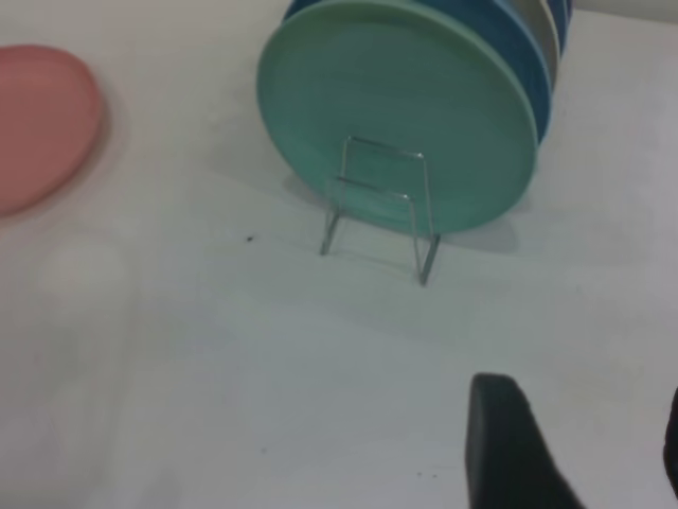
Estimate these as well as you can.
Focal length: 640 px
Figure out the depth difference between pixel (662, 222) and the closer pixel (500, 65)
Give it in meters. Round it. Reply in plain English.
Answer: Roughly 0.14 meters farther from the camera.
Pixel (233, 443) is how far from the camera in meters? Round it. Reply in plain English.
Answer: Pixel (233, 443) sits about 0.45 meters away.
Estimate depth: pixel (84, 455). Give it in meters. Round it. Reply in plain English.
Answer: Looks like 0.45 meters.
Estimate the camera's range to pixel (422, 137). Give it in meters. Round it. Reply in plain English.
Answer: The camera is 0.44 meters from pixel (422, 137).
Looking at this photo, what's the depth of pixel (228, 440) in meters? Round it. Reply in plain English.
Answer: 0.45 meters, roughly.
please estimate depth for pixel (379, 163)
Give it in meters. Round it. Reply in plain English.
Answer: Somewhere near 0.48 meters.
